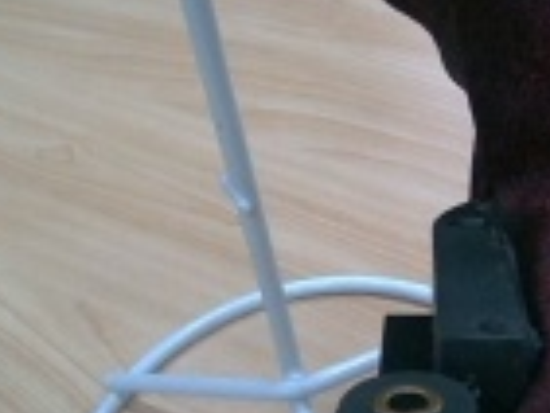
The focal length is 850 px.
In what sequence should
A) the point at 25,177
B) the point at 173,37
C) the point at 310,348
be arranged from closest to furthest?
the point at 310,348 < the point at 25,177 < the point at 173,37

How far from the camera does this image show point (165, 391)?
0.247m

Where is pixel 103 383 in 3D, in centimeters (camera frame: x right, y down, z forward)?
(-5.0, 5.4, 27.1)

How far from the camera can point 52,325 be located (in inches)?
11.70

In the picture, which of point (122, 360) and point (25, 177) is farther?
point (25, 177)

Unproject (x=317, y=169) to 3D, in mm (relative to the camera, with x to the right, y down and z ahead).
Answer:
(18, -14, 337)

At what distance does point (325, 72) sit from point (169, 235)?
4.72 inches

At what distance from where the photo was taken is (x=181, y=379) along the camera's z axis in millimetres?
243

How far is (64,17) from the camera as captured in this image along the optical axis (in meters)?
0.481

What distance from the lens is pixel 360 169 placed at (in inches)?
13.06

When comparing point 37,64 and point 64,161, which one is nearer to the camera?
point 64,161

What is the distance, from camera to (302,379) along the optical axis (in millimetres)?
215

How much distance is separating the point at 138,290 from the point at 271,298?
10.8 centimetres

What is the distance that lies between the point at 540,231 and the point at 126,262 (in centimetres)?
23.6

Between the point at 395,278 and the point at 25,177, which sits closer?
the point at 395,278

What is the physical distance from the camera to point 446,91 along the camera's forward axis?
36.4 centimetres

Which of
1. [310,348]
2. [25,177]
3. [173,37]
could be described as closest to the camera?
[310,348]

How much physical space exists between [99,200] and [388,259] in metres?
0.121

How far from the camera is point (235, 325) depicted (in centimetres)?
27.8

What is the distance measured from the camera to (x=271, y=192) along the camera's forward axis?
33.0 centimetres

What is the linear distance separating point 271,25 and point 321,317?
21.0cm

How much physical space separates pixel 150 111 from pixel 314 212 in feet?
0.361

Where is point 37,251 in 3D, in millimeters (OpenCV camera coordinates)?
(-83, 16, 330)
